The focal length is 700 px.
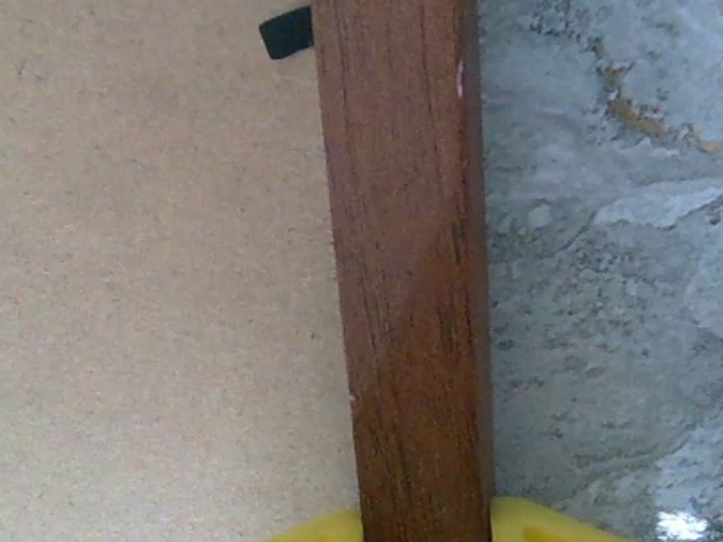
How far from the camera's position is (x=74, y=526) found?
11.6cm

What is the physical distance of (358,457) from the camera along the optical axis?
0.083 metres

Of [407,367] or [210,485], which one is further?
[210,485]

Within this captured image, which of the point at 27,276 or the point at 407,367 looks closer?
the point at 407,367

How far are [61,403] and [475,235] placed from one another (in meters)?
0.071

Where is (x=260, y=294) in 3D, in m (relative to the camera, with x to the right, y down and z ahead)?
(-0.013, 0.003, 0.096)

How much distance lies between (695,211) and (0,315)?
0.097m

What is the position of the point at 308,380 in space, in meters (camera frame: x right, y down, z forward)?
(-0.007, 0.015, 0.098)

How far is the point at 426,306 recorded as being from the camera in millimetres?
74

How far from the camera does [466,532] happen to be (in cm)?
7.9

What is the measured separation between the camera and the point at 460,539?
8.0cm

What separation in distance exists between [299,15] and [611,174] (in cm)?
4.2

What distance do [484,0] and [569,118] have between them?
1.7cm

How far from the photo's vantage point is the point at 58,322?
4.14 inches

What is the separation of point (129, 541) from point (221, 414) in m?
0.030

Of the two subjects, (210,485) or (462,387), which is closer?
(462,387)

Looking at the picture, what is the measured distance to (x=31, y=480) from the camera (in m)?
0.115

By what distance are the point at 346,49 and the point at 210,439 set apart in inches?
2.40

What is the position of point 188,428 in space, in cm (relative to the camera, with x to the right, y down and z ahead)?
(-2.5, 2.3, 10.5)

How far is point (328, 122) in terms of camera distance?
0.075 metres

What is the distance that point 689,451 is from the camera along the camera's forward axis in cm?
8.8
